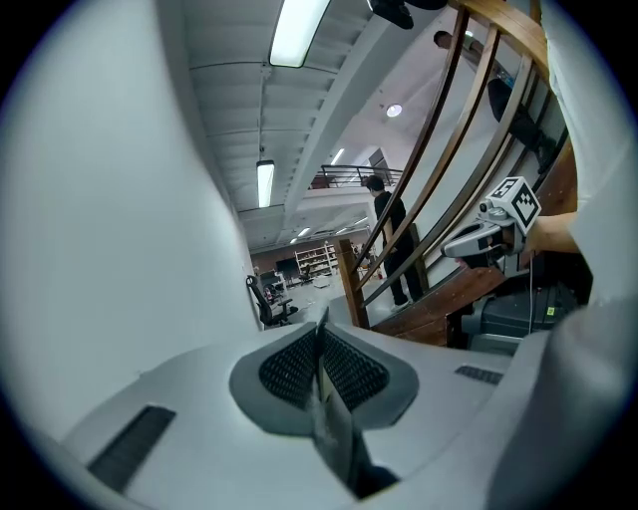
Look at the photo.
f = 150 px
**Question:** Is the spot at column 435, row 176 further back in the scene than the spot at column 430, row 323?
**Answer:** no

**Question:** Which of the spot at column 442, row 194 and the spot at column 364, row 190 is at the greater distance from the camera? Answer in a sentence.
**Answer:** Seen from the camera, of the spot at column 442, row 194 and the spot at column 364, row 190 the further one is the spot at column 364, row 190.

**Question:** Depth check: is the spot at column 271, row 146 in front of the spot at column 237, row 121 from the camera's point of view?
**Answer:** no

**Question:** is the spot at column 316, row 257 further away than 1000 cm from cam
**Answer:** no

